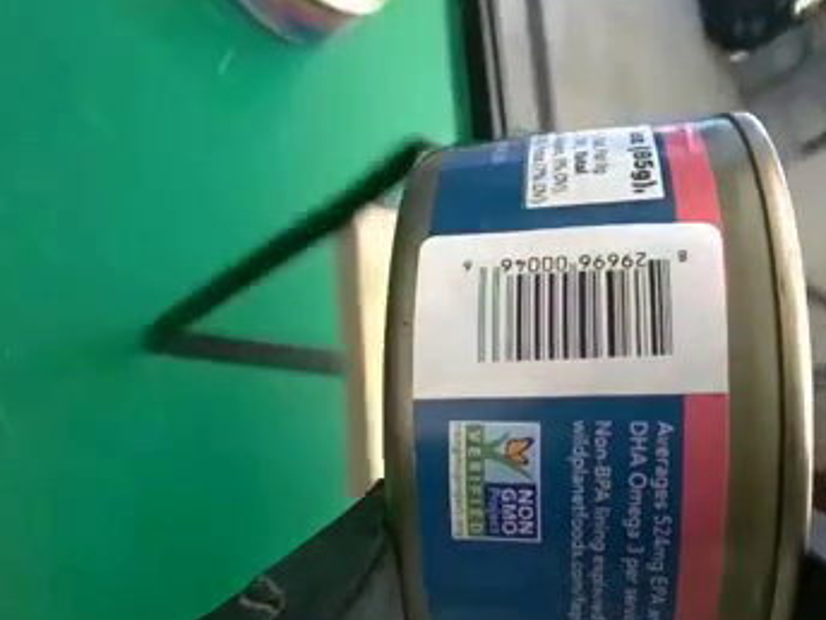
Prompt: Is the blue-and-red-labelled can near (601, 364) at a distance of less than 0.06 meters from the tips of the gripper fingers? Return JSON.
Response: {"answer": true}

